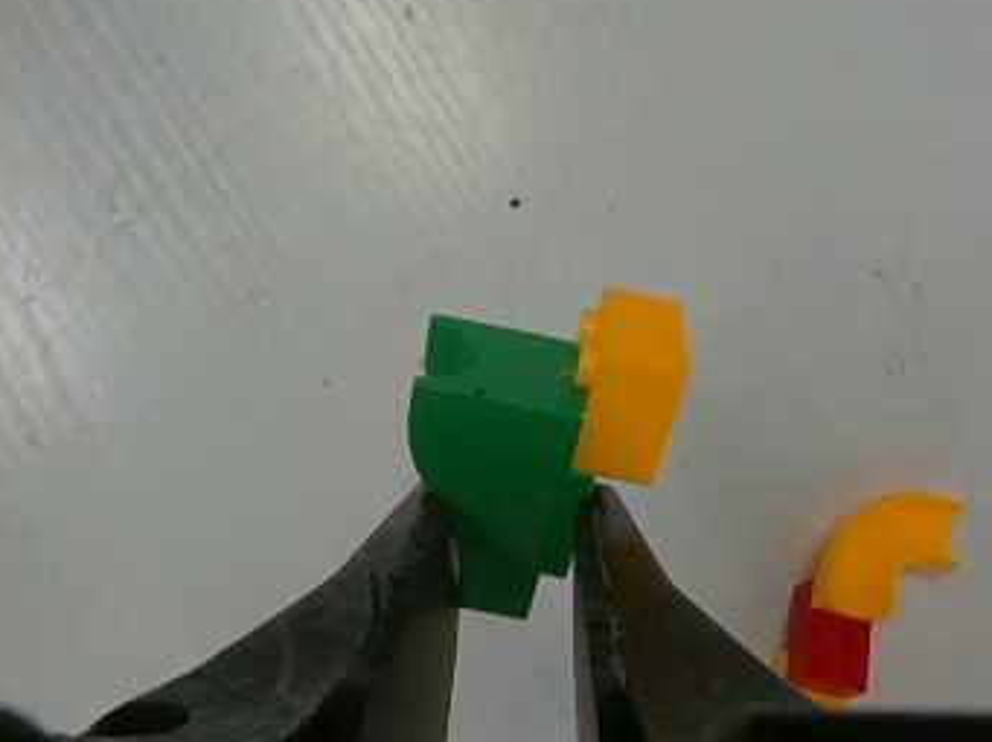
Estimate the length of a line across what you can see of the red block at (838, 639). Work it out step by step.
Physical size ≈ 1.9 cm
Endpoints: (786, 636), (871, 642)
Size in the image = √((871 − 786)² + (642 − 636)²) = 85 px
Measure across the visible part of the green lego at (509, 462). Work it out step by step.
Physical size ≈ 1.8 cm
Endpoints: (420, 471), (571, 456)
Size in the image = √((571 − 420)² + (471 − 456)²) = 152 px
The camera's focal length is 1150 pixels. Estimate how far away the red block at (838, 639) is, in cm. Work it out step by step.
Depth = focal length × physical size / size in the image = 1150 × 1.9 / 85 = 25.7 cm
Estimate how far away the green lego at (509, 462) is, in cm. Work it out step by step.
Depth = focal length × physical size / size in the image = 1150 × 1.8 / 152 = 13.6 cm
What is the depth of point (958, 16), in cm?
27.4
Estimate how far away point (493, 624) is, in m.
0.12
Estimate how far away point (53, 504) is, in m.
0.25
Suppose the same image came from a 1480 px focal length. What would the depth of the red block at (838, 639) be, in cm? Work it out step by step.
Depth = focal length × physical size / size in the image = 1480 × 1.9 / 85 = 33.1 cm
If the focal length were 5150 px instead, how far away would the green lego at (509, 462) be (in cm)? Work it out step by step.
Depth = focal length × physical size / size in the image = 5150 × 1.8 / 152 = 61.0 cm
